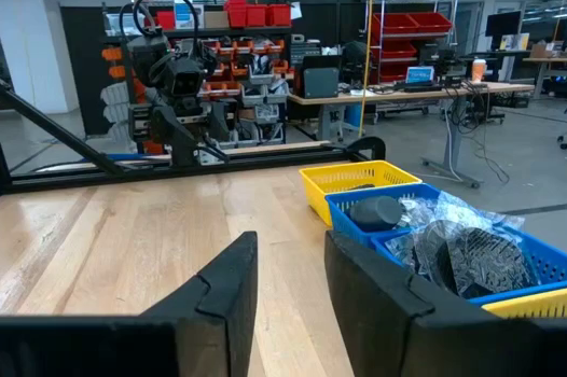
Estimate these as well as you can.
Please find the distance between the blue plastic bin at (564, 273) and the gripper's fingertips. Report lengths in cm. 33
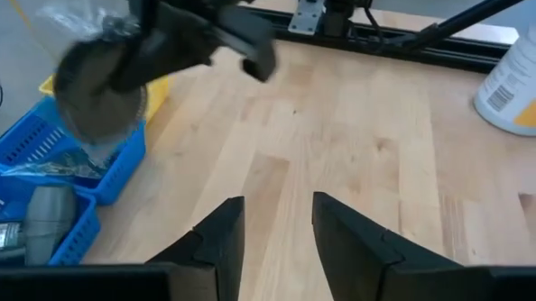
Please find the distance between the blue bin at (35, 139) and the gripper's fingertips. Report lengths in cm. 39
